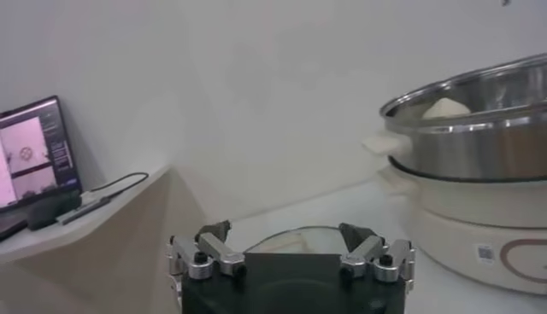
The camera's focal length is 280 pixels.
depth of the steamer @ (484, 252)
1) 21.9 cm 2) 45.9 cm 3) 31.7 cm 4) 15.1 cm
3
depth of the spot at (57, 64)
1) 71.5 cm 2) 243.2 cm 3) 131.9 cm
1
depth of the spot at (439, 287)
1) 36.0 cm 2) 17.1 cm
1
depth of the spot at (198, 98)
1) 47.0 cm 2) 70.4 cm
2
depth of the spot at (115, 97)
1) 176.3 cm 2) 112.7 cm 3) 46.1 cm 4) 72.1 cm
4
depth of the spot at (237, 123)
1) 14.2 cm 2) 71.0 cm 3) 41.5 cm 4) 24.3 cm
2
